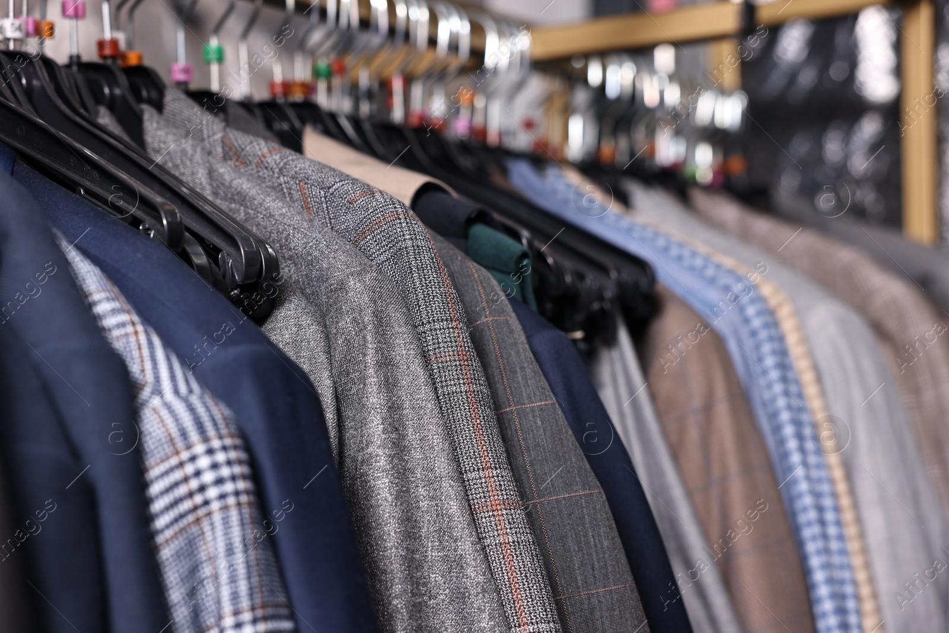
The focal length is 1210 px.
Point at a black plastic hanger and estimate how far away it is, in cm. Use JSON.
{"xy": [156, 180], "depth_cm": 87.9}
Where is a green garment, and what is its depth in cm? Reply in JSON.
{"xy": [503, 261], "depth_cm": 101.0}
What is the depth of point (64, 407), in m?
0.72
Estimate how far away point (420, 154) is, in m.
1.29
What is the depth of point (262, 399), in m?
0.74
